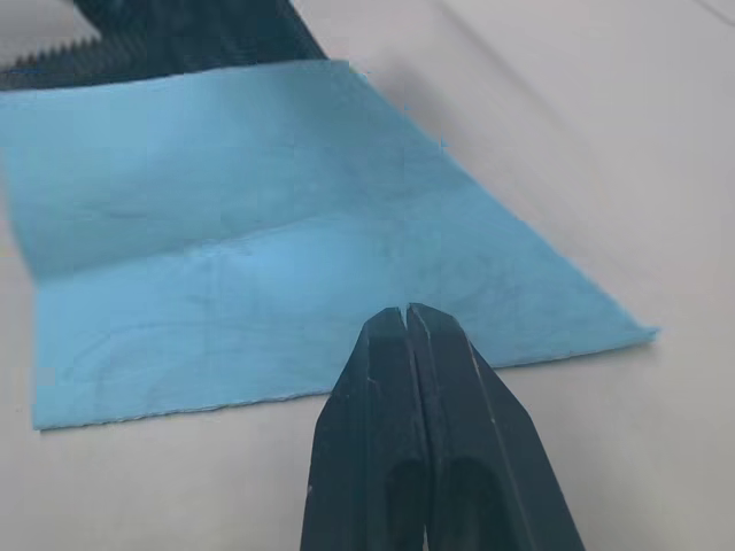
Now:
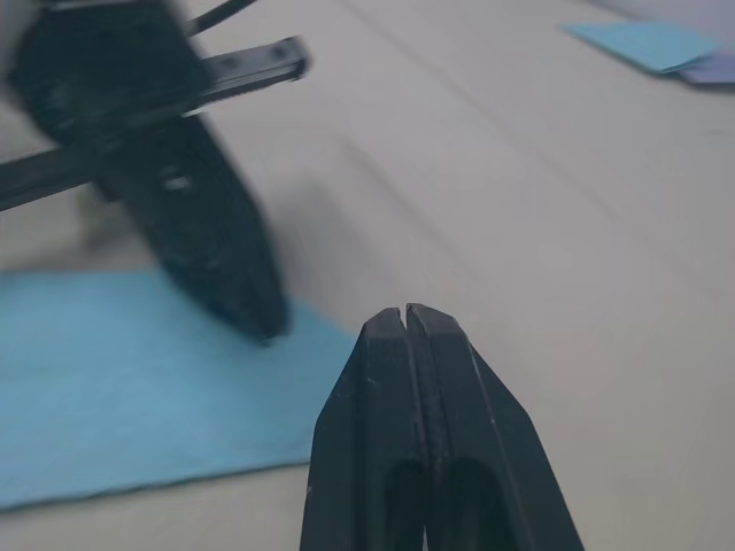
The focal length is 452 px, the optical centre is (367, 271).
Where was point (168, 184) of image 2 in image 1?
moved
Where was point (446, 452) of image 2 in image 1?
on the gripper
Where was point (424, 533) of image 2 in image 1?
on the gripper
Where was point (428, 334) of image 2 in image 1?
on the gripper
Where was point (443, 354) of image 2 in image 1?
on the gripper
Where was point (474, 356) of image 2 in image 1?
on the gripper
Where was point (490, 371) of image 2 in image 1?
on the gripper
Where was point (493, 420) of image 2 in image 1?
on the gripper
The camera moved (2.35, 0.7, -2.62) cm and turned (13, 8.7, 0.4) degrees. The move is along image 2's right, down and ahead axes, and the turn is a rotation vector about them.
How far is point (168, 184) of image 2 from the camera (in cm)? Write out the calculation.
Match in image 1: it moved, so can't triangulate
Estimated depth ≈ 13.3 cm
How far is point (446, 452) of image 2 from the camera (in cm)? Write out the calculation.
Match in image 1: it moves with the camera, so can't triangulate
Estimated depth ≈ 5.9 cm
